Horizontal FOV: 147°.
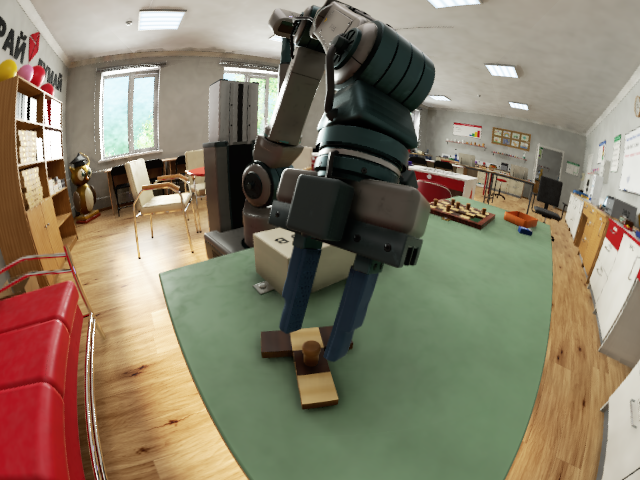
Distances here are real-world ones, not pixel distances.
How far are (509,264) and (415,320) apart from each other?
30.9 cm

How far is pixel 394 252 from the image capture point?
137mm

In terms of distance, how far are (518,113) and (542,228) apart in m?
8.612

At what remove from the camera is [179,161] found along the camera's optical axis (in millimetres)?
3483

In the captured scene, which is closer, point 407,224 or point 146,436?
point 407,224

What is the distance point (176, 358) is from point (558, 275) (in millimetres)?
3449

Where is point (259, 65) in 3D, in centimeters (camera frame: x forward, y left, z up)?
(429.6, 128.8, 371.4)

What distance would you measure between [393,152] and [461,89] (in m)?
7.451

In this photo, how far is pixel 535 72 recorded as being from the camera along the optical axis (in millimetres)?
2490

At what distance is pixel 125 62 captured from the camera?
2651 mm

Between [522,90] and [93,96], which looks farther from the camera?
[522,90]

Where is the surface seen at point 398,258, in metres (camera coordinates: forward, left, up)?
(0.135, -0.044, -0.010)

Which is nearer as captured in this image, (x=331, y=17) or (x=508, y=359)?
(x=508, y=359)

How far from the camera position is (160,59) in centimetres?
306.0

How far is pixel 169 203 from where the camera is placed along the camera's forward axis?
1906 millimetres

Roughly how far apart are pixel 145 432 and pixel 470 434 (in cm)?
112.5

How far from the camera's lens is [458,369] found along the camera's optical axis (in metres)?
0.197

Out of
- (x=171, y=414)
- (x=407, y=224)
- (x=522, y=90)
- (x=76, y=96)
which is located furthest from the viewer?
(x=522, y=90)

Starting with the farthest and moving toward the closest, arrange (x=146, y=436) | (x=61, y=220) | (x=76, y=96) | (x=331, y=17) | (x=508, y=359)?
(x=76, y=96), (x=61, y=220), (x=146, y=436), (x=331, y=17), (x=508, y=359)

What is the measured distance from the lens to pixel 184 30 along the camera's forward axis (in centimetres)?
243.3

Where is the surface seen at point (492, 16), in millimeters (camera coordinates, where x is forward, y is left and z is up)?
(1569, -2047, 2653)

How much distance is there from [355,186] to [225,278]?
261 mm

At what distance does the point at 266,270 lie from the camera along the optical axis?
1.078 ft
